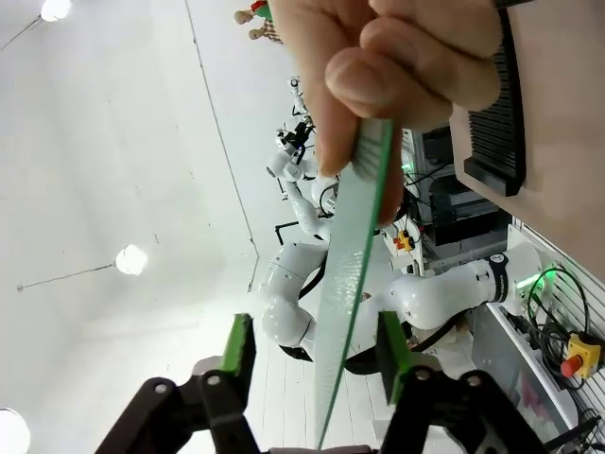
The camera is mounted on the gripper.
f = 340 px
Could you estimate how far the spot at (x=68, y=323) is from the camera in feet? A rough figure will do. Reply in plain English.

Along the camera's viewing axis, the spot at (x=68, y=323) is 15 ft out.

how far away is the spot at (x=221, y=293) from the camera in this shot
(Unit: feet) A rough figure will do. Reply in plain English.

The distance between the camera and the spot at (x=221, y=293) comes out to 16 ft.

Find the depth of the spot at (x=173, y=335). (Unit: feet) A rough figure will do. Reply in plain English.

The camera depth at the spot at (x=173, y=335) is 14 ft.

